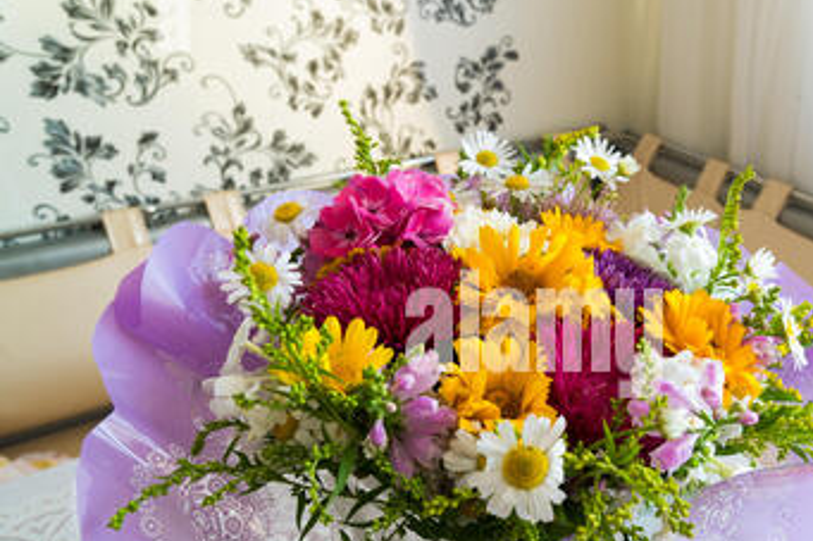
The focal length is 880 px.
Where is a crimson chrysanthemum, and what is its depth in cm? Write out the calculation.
Position in the image: (382, 289)
Edges: (303, 308), (458, 270)
Size in the image = √((458 − 303)² + (308 − 270)²) = 160 px
Physical size ≈ 7.9 cm
Distance = focal length × physical size / size in the image = 880 × 7.9 / 160 = 43.5 cm
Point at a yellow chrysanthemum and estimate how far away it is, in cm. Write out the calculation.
Position in the image: (530, 272)
Edges: (456, 256), (602, 282)
Size in the image = √((602 − 456)² + (282 − 256)²) = 148 px
Physical size ≈ 7.5 cm
Distance = focal length × physical size / size in the image = 880 × 7.5 / 148 = 44.6 cm
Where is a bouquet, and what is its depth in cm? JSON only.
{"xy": [497, 384], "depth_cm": 41.3}
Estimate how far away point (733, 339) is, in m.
0.435
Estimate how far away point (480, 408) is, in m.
0.396
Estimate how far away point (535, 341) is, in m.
0.411
